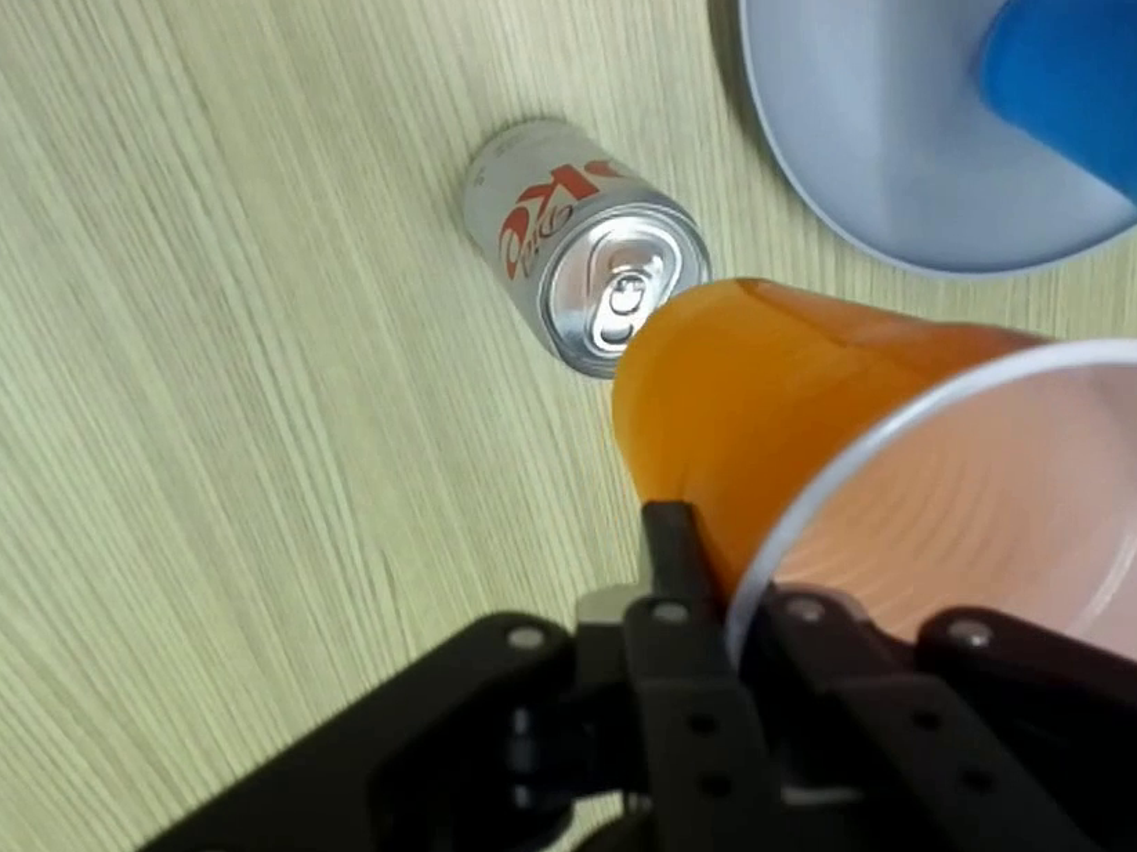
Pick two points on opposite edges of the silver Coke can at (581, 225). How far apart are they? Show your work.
Real size ≈ 5.2 cm
Edges: (510, 299), (633, 172)
Apparent size = sqrt((633 - 510)^2 + (299 - 172)^2) = 177 px
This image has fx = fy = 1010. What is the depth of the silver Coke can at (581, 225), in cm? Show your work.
Distance = focal length * real size / apparent size = 1010 * 5.2 / 177 = 29.7 cm
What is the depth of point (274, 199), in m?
0.360
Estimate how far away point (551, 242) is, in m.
0.287
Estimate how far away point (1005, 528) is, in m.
0.198
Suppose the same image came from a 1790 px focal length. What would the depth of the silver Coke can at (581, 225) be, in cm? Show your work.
Distance = focal length * real size / apparent size = 1790 * 5.2 / 177 = 52.6 cm
